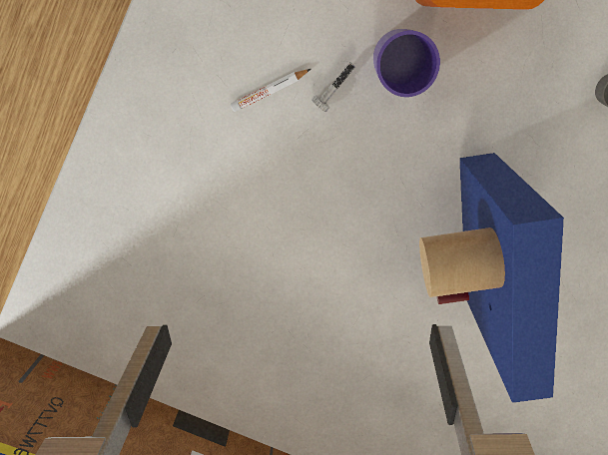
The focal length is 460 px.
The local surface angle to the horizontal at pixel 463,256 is 42°.
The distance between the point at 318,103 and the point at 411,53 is 10 cm.
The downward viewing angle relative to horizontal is 63°.
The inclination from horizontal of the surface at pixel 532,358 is 0°.
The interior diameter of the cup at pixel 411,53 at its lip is 5 cm.
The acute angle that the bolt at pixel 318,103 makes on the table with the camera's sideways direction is 52°.
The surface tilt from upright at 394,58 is 90°.
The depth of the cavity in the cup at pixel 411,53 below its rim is 5 cm.
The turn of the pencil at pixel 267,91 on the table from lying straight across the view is 27°.
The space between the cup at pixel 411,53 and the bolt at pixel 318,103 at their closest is 2 cm.
